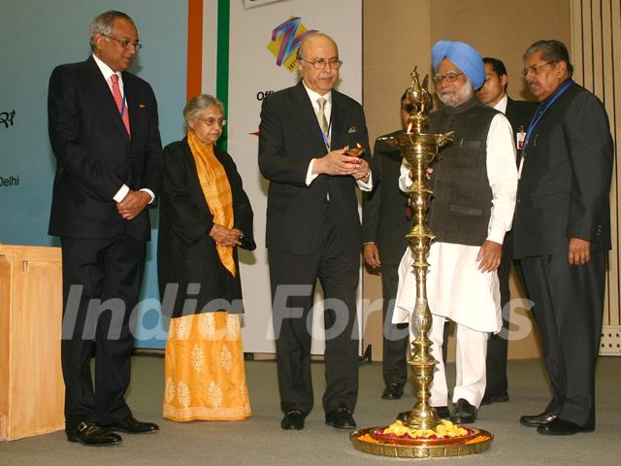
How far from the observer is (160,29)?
7928 millimetres

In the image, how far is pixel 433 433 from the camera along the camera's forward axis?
3.05m

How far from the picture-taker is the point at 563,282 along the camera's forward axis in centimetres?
359

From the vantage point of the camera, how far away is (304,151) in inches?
152

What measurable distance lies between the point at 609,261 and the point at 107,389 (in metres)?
5.46

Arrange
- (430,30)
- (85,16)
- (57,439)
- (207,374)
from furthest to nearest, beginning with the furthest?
(85,16)
(430,30)
(207,374)
(57,439)

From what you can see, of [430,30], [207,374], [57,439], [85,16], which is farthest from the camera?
[85,16]

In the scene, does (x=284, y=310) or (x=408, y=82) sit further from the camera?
(x=408, y=82)

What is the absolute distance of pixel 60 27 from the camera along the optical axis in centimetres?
842

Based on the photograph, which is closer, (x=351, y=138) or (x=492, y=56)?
(x=351, y=138)

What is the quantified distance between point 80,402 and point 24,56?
20.4ft

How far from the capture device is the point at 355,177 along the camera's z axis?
3.68m

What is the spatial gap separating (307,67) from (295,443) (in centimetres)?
177

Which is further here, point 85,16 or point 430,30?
point 85,16

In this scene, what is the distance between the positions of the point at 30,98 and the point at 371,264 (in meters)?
5.12

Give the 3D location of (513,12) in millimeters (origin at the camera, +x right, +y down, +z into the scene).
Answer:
(1846, -2005, 7181)

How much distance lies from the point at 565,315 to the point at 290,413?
1.35 m

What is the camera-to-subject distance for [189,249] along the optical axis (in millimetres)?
4243

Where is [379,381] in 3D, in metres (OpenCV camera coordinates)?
(0.50, 1.06, 5.65)

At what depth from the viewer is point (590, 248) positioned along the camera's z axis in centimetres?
354

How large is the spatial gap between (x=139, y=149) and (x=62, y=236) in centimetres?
57

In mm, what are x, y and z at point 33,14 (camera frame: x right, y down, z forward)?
(-3047, -2407, 8605)

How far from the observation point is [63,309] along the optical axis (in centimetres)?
346
